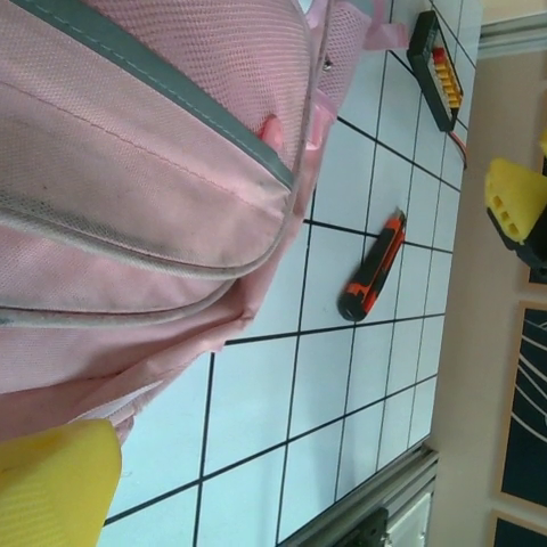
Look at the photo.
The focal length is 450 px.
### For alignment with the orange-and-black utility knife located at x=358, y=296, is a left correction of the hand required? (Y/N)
N

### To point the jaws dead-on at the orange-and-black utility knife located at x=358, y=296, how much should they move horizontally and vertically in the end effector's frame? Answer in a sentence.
In the tool frame, pointing the fingers straight at the orange-and-black utility knife located at x=358, y=296 calls for a shift of 0.02 metres right and 0.15 metres down.

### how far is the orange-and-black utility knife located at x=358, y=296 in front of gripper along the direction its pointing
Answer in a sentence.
Moving straight along its axis, the tool tip reaches the level of the orange-and-black utility knife located at x=358, y=296 after 0.33 metres.

